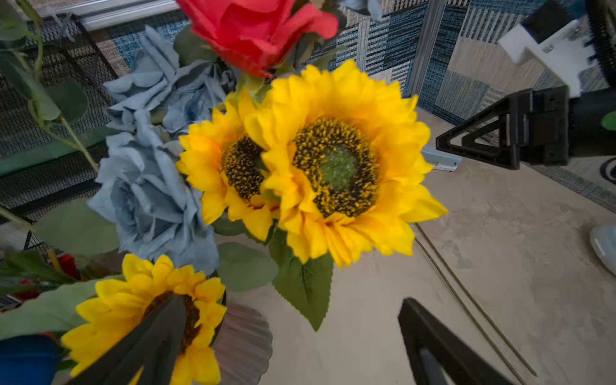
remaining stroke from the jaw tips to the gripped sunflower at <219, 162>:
6.4cm
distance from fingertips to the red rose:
11.7cm
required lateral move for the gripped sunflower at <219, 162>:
left
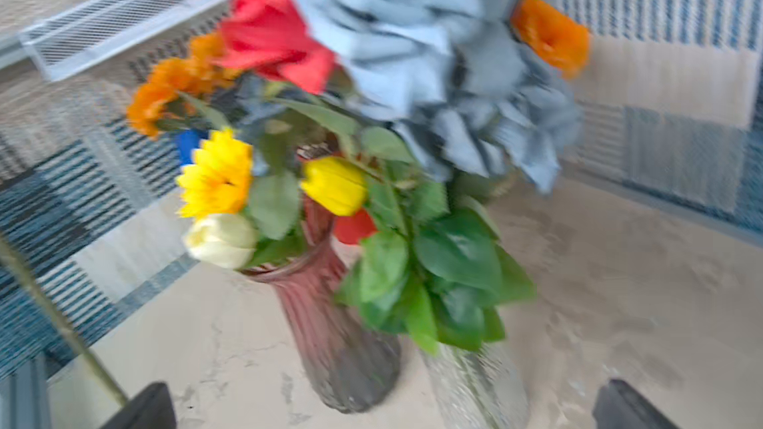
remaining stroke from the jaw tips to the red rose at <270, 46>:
13.8cm
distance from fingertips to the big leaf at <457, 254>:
18.5cm
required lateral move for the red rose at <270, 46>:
left
